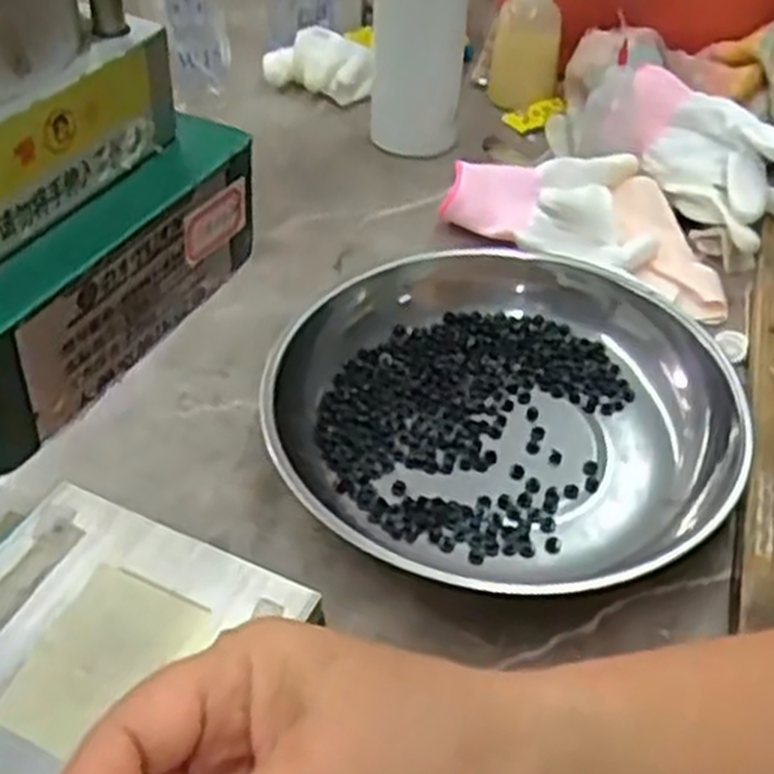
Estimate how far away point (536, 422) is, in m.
0.442
